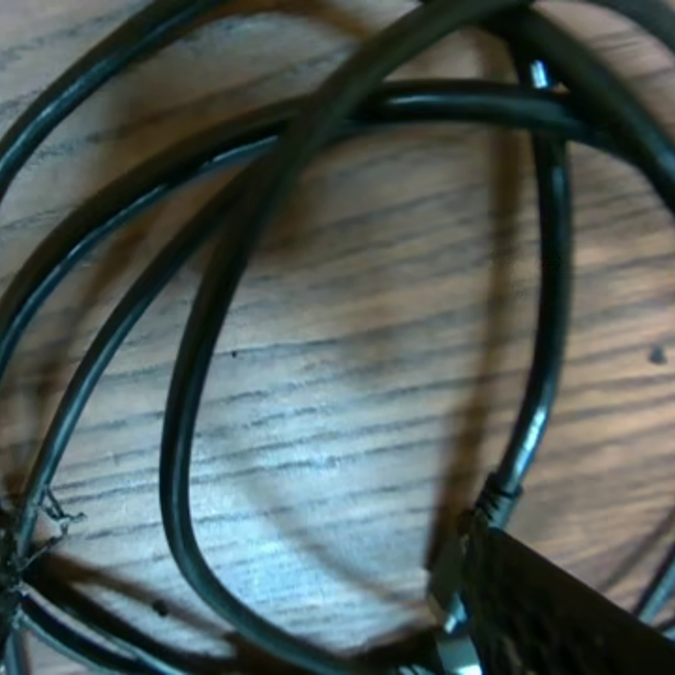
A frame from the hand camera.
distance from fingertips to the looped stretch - 8.5 cm
